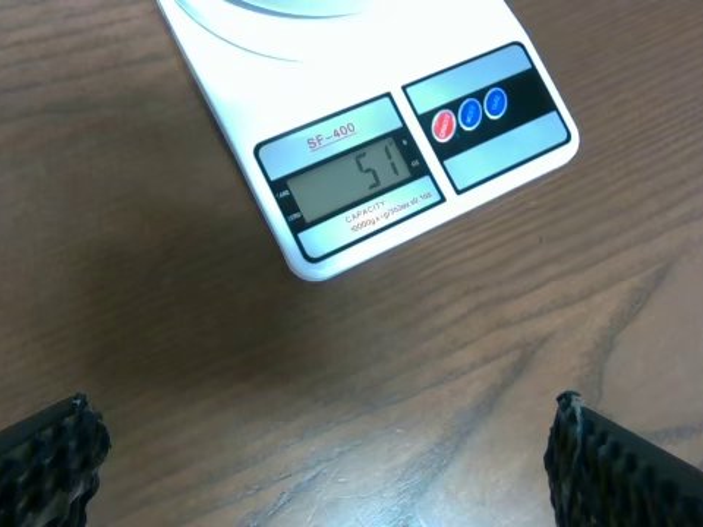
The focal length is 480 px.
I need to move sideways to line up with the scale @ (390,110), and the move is 3cm to the right.
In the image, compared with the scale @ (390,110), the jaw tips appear lower.
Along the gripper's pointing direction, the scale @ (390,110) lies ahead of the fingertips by 15cm.
